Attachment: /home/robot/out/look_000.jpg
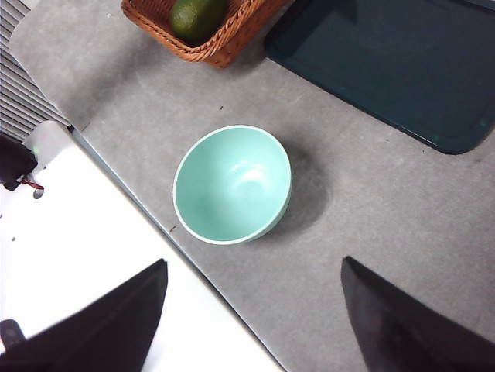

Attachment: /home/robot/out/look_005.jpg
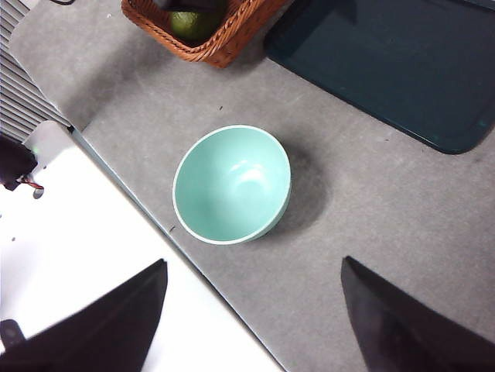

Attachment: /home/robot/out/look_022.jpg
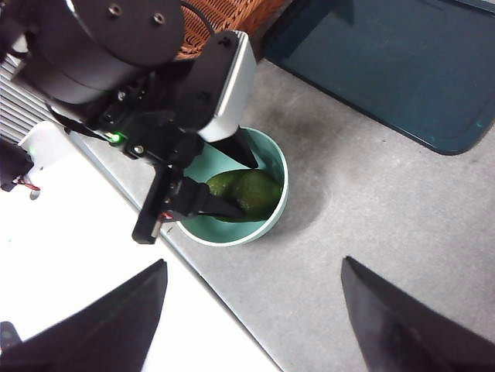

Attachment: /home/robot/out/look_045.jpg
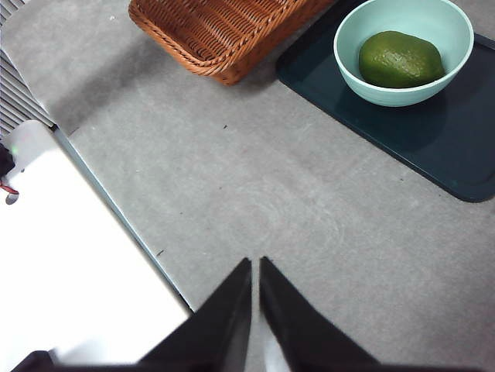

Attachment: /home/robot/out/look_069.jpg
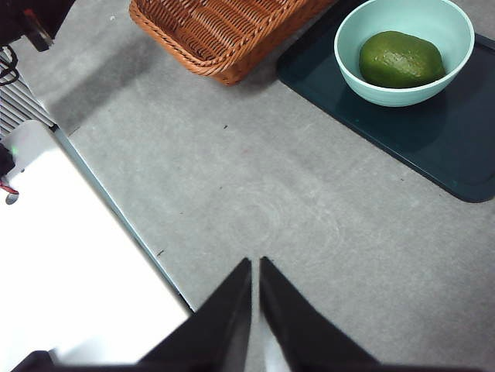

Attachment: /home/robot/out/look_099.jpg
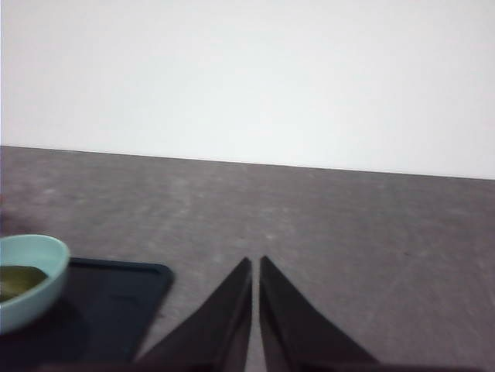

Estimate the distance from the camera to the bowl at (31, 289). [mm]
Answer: approximately 333 millimetres
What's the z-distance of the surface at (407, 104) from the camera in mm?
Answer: approximately 649 millimetres
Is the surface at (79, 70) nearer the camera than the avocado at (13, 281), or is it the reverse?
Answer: the avocado at (13, 281)
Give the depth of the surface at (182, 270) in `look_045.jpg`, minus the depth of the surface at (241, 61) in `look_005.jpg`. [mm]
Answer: -100 millimetres
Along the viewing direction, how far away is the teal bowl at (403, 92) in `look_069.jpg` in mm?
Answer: approximately 301 millimetres
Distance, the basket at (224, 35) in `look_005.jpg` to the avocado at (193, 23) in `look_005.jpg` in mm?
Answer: approximately 84 millimetres
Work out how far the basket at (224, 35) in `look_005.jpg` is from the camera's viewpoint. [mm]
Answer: approximately 386 millimetres
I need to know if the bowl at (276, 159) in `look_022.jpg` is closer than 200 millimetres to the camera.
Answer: no
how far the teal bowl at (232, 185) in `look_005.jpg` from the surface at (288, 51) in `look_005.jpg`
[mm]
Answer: approximately 178 millimetres
